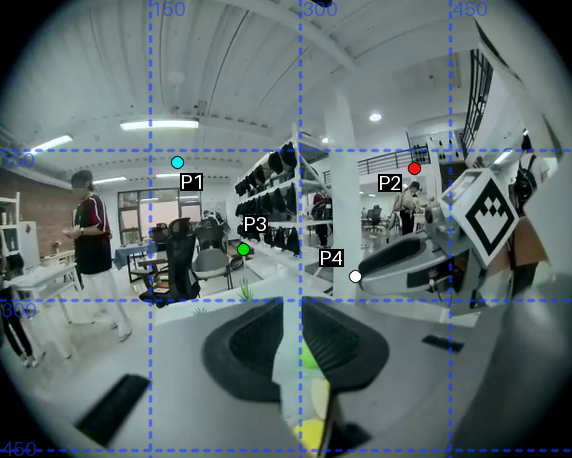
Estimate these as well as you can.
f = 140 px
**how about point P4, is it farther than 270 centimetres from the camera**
no

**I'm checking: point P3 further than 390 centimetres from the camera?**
no

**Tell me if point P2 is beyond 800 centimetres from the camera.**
no

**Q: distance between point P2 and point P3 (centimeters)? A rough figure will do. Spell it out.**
seven hundred twenty-four centimetres

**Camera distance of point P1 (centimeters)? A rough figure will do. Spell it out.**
three hundred three centimetres

